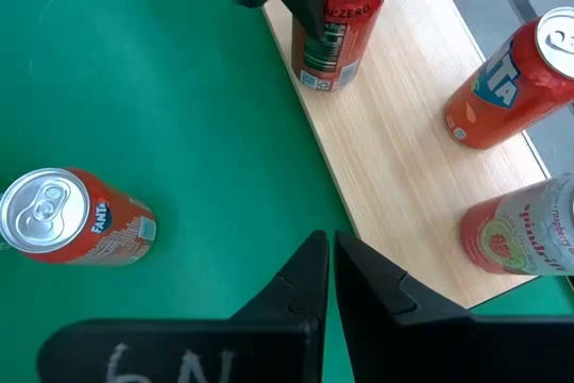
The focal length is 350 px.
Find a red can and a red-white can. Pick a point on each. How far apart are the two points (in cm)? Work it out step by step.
Red can: at (547, 65), depth ≈ 22.0 cm
Red-white can: at (70, 221), depth ≈ 21.7 cm
Difference across the image ≈ 32.1 cm
Depth difference = 22.0 - 21.7 = 0.3 cm
Total distance = √(difference across the image² + depth difference²) = √(32.1² + 0.3²) = 32.1 cm
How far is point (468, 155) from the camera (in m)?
0.332
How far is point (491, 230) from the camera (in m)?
0.260
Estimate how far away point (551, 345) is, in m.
0.036
